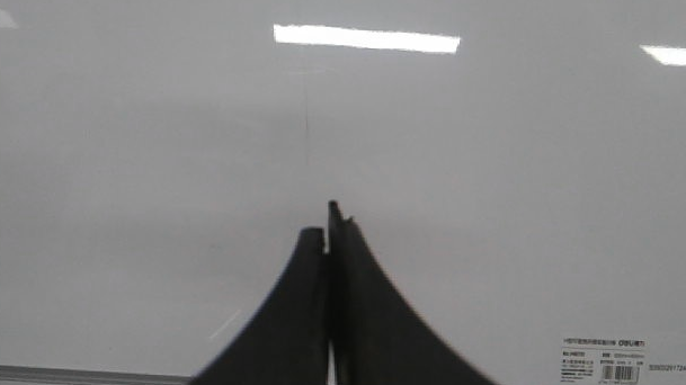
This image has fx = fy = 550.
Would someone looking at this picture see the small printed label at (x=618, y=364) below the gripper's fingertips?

Yes.

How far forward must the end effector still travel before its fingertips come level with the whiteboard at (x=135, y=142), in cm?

18.5 centimeters.

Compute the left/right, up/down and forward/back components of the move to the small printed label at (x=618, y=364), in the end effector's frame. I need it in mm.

Right: 169 millimeters, then down: 178 millimeters, then forward: 157 millimeters.

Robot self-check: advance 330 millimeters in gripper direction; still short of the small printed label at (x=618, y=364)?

No.

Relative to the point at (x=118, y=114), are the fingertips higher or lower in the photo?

Lower.

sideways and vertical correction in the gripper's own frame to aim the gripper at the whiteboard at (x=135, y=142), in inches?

Left: 4.2 inches, then down: 2.0 inches.

